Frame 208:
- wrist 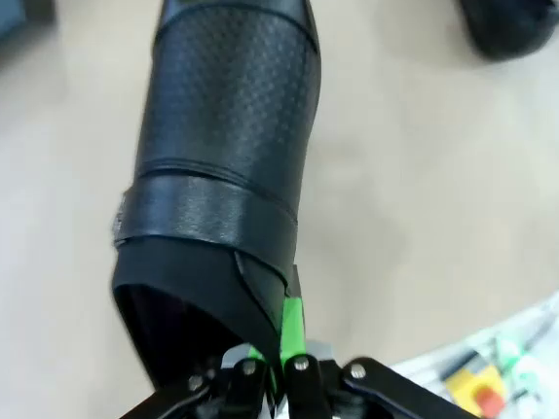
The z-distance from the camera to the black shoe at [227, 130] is 11.1 cm.
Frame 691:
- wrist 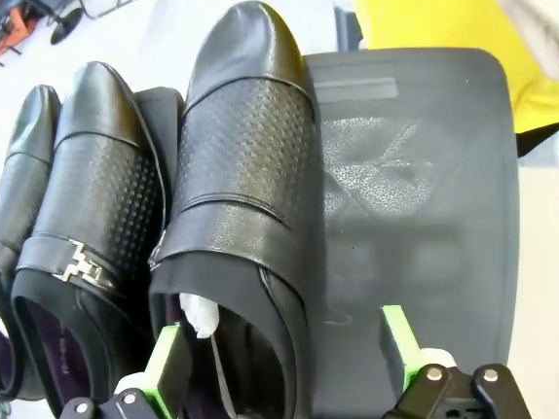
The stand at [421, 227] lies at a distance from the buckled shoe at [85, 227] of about 19.7 cm.
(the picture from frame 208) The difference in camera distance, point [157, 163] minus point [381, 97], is -16.8 cm.
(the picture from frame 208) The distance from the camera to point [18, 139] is 27.1 cm.
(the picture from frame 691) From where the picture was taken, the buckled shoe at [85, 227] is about 18.2 cm away.
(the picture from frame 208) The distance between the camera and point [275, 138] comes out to 11.8 cm.
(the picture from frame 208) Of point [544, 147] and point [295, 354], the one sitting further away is point [544, 147].
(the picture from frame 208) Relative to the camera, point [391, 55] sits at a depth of 27.3 cm.
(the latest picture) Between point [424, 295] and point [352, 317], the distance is 4.8 cm.
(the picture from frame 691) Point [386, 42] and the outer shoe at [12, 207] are 41.7 cm apart.
